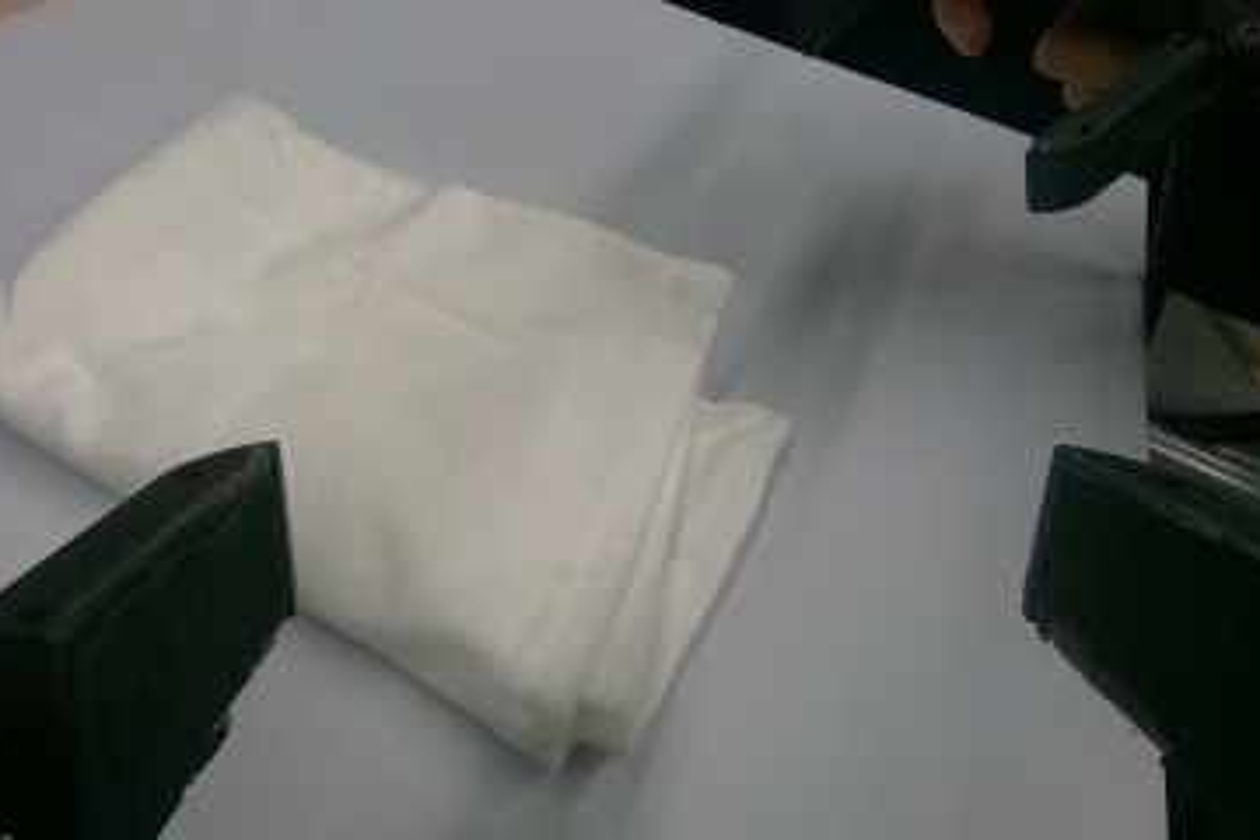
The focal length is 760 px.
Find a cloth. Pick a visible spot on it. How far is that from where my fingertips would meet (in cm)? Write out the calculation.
Where the fingertips would meet: at (656, 470), depth ~ 11.4 cm
Cloth: at (376, 411), depth ~ 20.4 cm
Forward = object depth - fingertip depth = 20.4 - 11.4 = 9.0 cm
Right of the fingertips ~ -6.7 cm
Down from the fingertips ~ -1.0 cm
Total distance = sqrt(forward**2 + right**2 + down**2) = sqrt(9.0**2 + (-6.7)**2 + (-1.0)**2) = 11.3 cm
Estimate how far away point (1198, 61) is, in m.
0.163
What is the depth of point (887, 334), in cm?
29.4
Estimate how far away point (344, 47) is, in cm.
36.2
